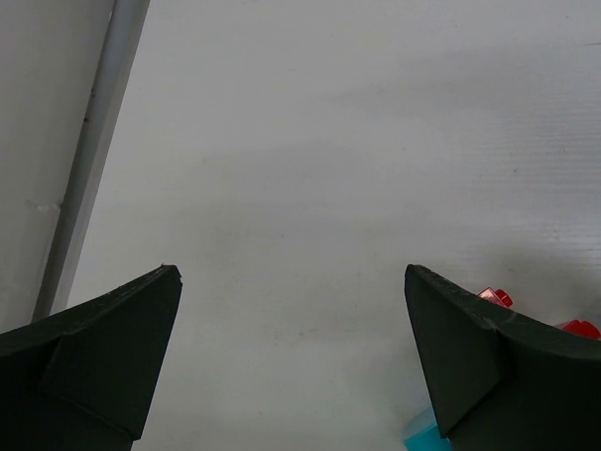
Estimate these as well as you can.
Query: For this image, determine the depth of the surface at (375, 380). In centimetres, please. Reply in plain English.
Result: 23.3 cm or so.
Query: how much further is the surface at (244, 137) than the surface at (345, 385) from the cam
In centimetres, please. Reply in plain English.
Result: Around 8.3 cm, I think.
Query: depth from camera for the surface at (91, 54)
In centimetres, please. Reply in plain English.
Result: The camera is 47.4 cm from the surface at (91, 54).
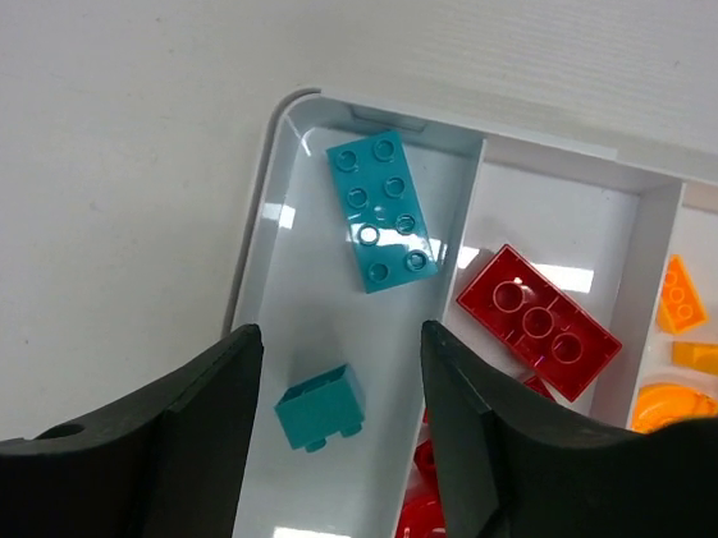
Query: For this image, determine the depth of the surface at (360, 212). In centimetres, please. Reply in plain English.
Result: 21.0 cm or so.
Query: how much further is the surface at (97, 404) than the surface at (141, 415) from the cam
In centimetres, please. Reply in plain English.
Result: Around 16.3 cm, I think.
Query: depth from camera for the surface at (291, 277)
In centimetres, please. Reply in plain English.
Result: The camera is 23.2 cm from the surface at (291, 277).
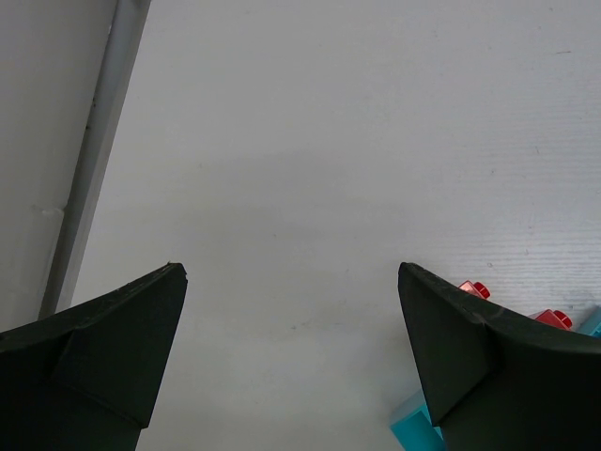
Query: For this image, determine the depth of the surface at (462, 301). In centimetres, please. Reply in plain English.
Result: 9.9 cm or so.
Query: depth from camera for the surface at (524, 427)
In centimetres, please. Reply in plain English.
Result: The camera is 6.8 cm from the surface at (524, 427).
